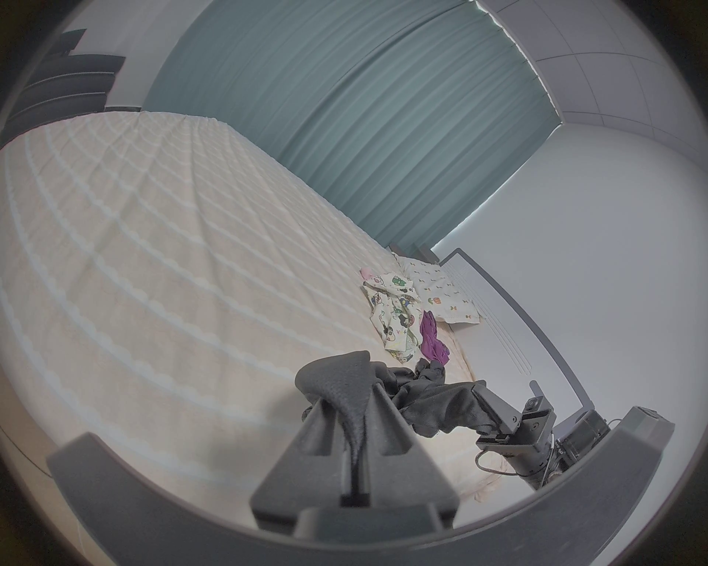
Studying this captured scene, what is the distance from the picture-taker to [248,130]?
1168mm

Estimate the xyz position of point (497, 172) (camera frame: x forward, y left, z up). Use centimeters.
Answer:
(142.0, -139.7, 107.4)

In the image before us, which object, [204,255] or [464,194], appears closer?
[204,255]

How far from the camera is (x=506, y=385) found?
28.25 inches

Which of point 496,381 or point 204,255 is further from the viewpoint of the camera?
point 496,381

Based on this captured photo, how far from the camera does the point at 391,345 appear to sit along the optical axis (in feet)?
1.657

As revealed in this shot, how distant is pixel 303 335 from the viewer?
0.342 metres

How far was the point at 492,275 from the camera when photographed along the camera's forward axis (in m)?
1.142

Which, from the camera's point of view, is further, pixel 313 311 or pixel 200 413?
pixel 313 311

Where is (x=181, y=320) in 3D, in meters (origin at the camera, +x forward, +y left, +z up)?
(0.193, 0.222, -0.048)

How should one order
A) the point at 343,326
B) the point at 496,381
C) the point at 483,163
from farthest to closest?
1. the point at 483,163
2. the point at 496,381
3. the point at 343,326

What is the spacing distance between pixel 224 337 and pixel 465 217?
2097 mm

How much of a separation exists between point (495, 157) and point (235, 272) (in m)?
2.199

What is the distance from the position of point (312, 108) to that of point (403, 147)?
0.786 m

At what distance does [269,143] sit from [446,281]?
5.692 ft

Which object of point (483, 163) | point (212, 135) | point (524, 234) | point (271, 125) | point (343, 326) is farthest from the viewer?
point (483, 163)

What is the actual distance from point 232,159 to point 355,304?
76.0 cm

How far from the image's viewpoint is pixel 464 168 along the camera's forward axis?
1.421m

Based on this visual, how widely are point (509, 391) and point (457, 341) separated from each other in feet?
1.448

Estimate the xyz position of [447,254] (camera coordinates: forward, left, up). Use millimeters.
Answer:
(1636, -866, 263)

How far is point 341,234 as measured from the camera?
94.5 centimetres

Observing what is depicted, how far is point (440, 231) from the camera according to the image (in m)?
1.797

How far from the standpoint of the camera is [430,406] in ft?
0.638
